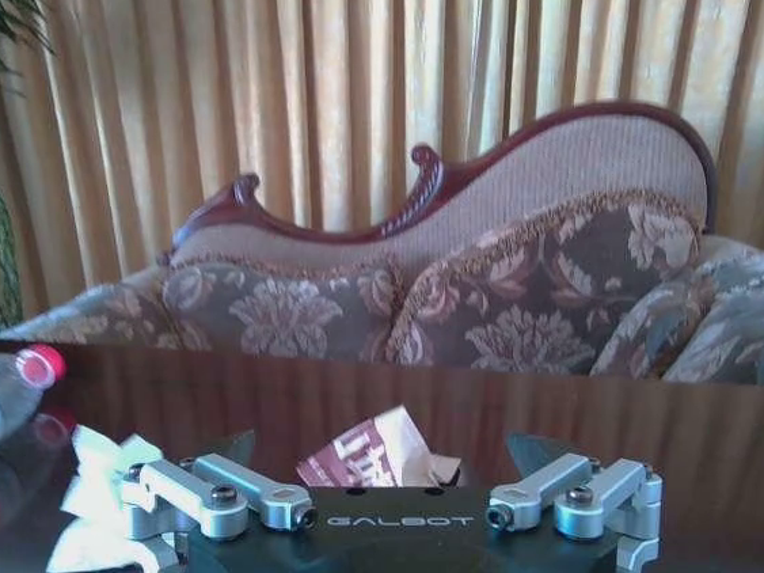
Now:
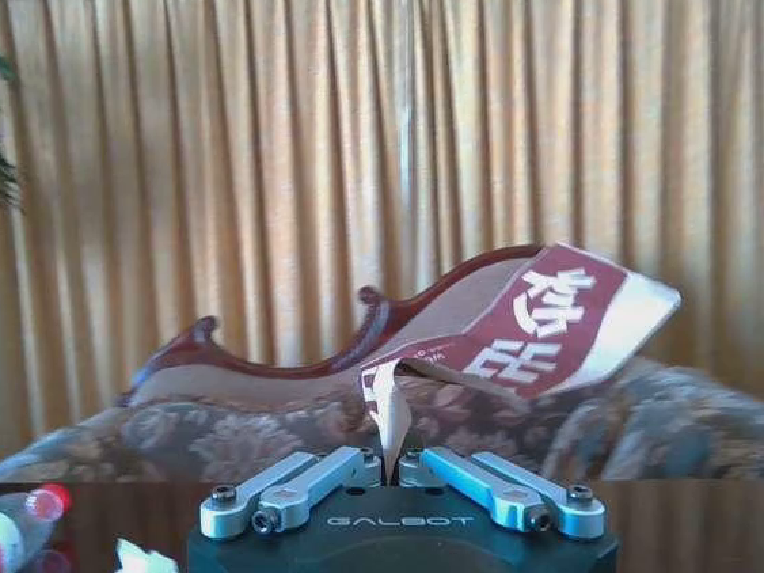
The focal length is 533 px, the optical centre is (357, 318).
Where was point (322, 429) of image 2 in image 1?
[364, 299]
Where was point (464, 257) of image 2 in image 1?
[536, 114]
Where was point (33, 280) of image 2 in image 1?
[71, 130]
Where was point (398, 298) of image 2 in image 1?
[456, 160]
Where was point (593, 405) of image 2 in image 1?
[669, 290]
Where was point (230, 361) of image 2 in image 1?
[270, 223]
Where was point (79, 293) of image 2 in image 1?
[118, 146]
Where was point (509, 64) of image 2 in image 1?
out of view
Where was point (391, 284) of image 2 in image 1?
[450, 144]
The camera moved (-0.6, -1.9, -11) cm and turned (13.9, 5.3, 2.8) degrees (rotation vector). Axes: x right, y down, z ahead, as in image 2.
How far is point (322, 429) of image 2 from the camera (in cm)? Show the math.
Match in image 1: (364, 299)
Lens distortion: small
Corrected for the turn = (364, 299) rotated by (-13.9, -5.3, -2.8) degrees = (316, 431)
Disparity in x = 316 - 322 = -6 px, too small to triangulate
Estimated depth ≈ 155.2 cm
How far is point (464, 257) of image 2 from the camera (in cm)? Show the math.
Match in image 1: (536, 114)
Lens distortion: small
Corrected for the turn = (536, 114) rotated by (-13.9, -5.3, -2.8) degrees = (467, 249)
Disparity in y = 249 - 257 = -8 px, too small to triangulate
Estimated depth ≈ 227.2 cm
